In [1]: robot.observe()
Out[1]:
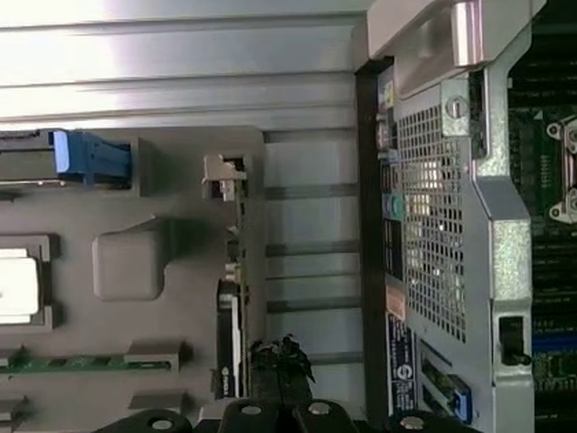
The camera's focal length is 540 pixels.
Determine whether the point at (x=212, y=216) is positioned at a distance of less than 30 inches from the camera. yes
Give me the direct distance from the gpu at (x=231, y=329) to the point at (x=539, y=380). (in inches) 9.0 inches
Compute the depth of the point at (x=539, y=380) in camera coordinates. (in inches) 15.2 inches
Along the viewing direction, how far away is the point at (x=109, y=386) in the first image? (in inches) 14.5 inches
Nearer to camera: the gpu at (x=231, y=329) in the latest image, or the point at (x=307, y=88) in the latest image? the gpu at (x=231, y=329) in the latest image
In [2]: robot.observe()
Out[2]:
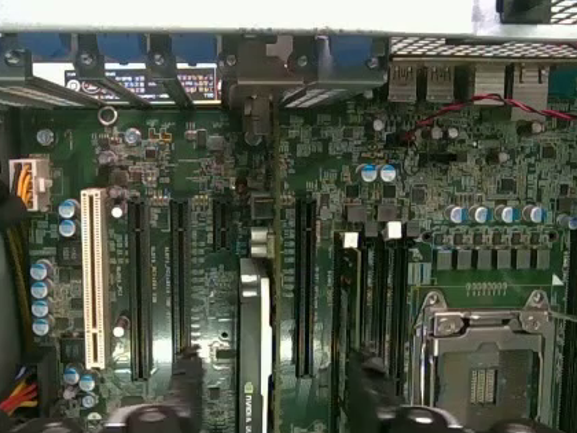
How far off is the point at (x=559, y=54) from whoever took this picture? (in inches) 9.1 inches
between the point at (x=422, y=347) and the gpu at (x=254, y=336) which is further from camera the point at (x=422, y=347)
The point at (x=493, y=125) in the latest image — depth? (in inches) 10.9 inches
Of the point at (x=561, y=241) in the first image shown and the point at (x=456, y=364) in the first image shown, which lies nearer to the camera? the point at (x=456, y=364) in the first image shown
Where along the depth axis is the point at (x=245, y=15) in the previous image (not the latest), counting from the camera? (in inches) 14.6 inches
